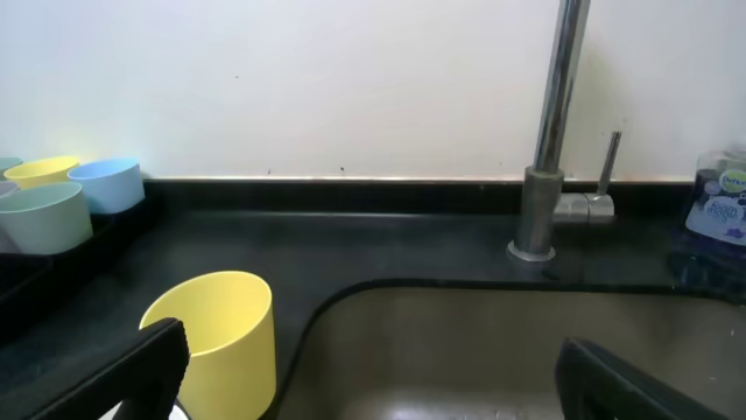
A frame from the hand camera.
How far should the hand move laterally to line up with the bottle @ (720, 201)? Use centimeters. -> right by 30.5
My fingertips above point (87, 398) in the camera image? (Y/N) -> Y.
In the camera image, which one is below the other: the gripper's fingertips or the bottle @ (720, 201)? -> The gripper's fingertips.
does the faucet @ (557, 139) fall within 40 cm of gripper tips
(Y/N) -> Y.
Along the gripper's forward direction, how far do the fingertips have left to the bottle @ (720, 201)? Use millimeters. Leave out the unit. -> 249
